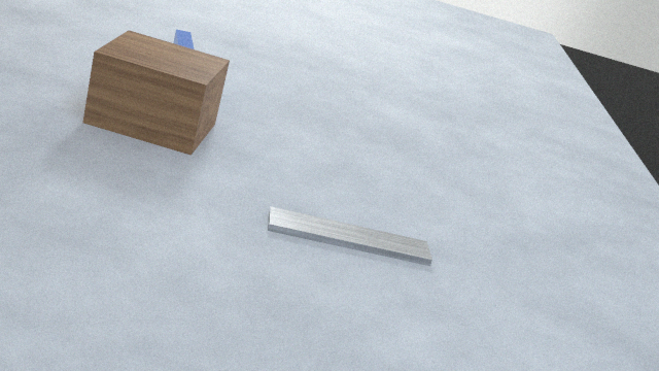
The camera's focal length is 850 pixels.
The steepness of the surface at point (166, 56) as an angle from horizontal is 0 degrees.
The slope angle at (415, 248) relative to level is 0 degrees.
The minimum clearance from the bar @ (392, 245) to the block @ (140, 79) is 6.9 cm.
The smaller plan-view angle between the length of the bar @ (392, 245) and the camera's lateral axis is 2 degrees.
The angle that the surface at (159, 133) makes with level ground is 90 degrees.
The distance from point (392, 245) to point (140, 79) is 16.8 cm.
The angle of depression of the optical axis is 23 degrees.
